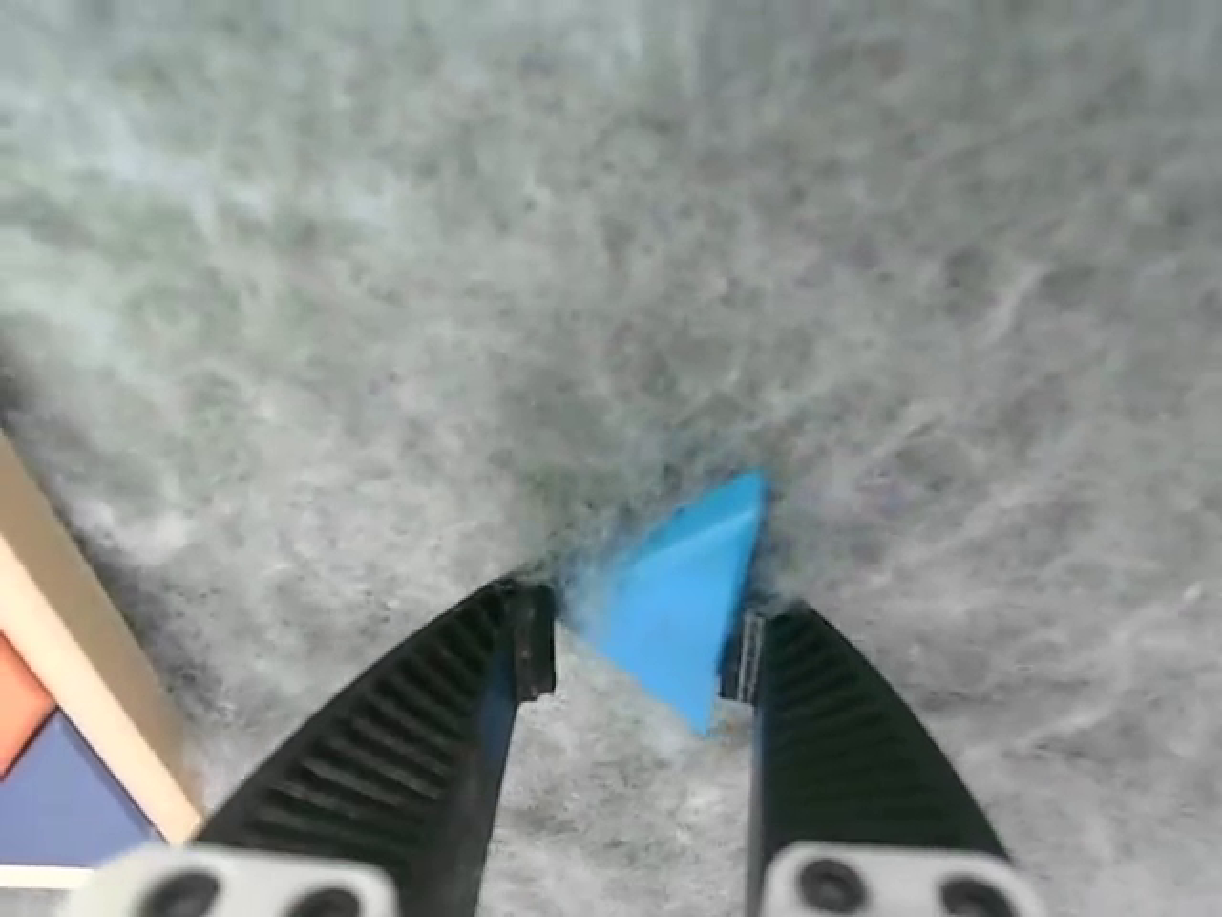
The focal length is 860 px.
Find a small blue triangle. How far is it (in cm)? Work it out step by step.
Location: (671, 595)
Edge pixels: (596, 571), (739, 605)
Size in the image = √((739 − 596)² + (605 − 571)²) = 147 px
True size ≈ 2.0 cm
Depth = focal length × true size / size in the image = 860 × 2.0 / 147 = 11.7 cm
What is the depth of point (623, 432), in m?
0.10
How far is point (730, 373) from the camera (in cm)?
9.7
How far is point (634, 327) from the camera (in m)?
0.09
